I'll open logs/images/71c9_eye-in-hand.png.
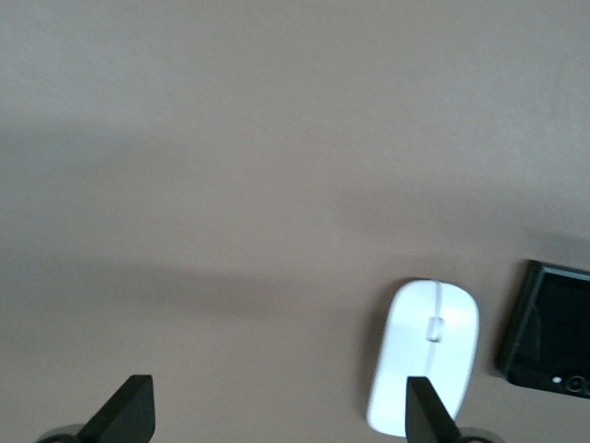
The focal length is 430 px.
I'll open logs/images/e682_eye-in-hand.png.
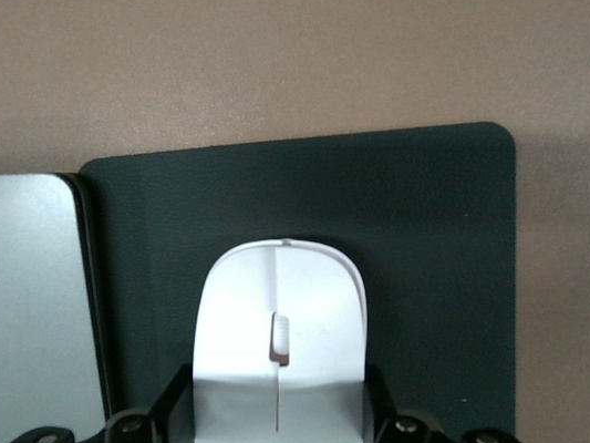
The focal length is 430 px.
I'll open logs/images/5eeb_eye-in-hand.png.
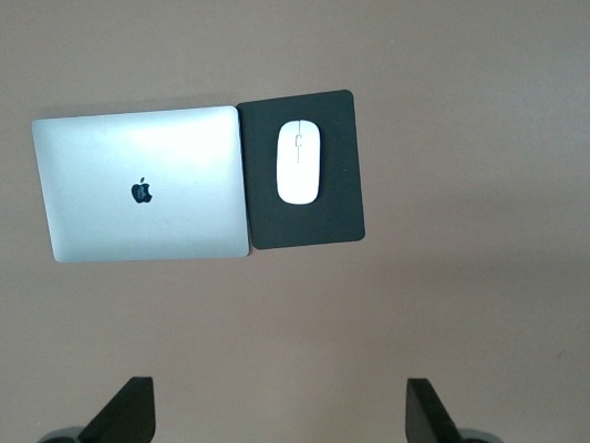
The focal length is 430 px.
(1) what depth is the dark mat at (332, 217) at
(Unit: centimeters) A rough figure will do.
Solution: About 61 cm
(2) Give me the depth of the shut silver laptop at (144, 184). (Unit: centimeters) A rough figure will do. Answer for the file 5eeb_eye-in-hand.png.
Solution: About 62 cm
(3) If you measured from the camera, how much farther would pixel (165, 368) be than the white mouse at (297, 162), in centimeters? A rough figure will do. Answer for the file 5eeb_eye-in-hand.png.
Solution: About 9 cm
